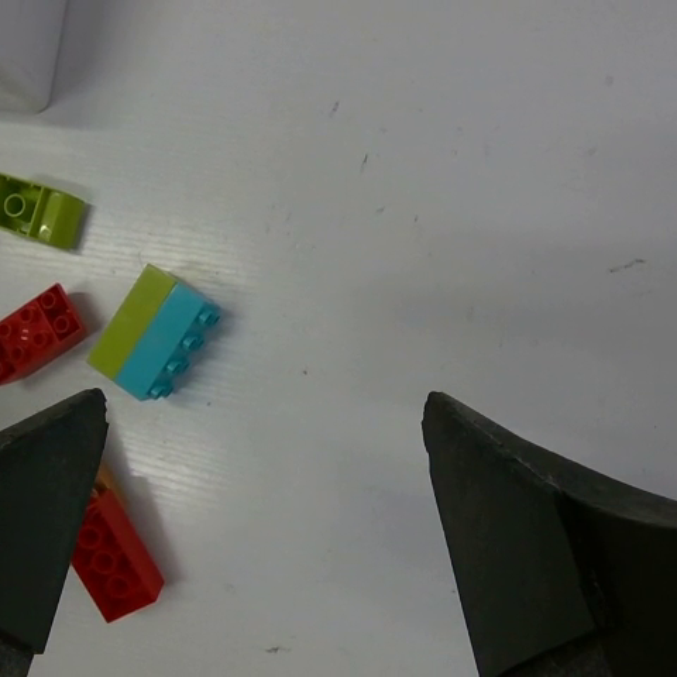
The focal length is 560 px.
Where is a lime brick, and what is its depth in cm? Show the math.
Location: (144, 302)
Edge pixels: (99, 371), (162, 271)
Size in the image = sqrt((162 - 99)^2 + (371 - 271)^2) = 118 px
Real size ≈ 6.4 cm
Distance from the camera = focal length * real size / size in the image = 560 * 6.4 / 118 = 30.4 cm
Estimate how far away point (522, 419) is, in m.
0.296
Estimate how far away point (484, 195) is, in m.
0.304
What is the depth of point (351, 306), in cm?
31.1
